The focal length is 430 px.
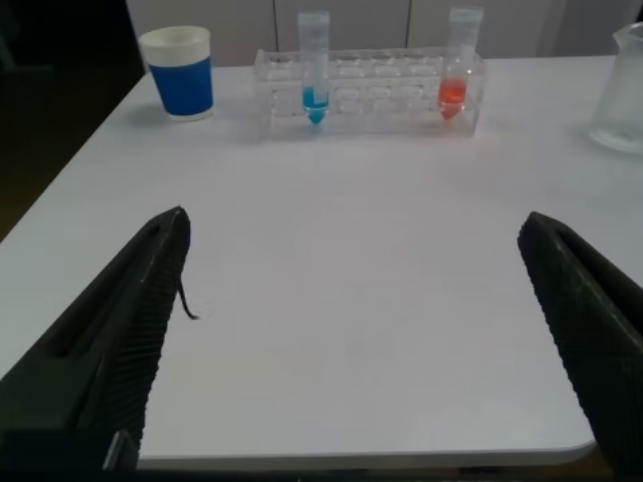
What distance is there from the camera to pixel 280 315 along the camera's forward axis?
0.948 ft

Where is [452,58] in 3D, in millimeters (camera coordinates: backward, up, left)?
(-441, 186, -133)

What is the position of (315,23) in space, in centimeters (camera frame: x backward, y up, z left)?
(-43.1, 21.8, 0.6)

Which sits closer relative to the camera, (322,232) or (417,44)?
(322,232)

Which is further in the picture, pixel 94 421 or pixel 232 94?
pixel 232 94

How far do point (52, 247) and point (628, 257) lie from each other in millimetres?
452

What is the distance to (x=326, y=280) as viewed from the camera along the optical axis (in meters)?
0.314

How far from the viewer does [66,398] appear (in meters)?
0.060

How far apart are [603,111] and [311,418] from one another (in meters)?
0.436

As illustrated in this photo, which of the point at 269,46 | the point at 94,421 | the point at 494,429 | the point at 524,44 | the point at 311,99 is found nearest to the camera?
the point at 94,421

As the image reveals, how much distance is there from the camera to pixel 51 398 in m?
0.060

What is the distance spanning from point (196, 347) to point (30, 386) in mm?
217

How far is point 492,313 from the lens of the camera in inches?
11.32

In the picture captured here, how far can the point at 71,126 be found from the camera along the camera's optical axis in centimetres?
227.5

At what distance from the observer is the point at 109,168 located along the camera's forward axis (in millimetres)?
441

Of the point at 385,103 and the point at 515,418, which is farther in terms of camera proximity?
the point at 385,103

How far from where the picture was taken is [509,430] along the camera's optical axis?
8.96 inches

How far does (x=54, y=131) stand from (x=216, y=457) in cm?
252.7

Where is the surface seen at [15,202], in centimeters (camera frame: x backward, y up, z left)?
(-175.4, 15.8, 126.6)

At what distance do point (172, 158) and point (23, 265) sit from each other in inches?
6.98

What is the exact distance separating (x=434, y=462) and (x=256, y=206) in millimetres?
246

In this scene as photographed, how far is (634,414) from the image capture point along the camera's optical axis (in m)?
0.070

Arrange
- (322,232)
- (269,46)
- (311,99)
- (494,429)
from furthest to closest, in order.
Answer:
(269,46), (311,99), (322,232), (494,429)
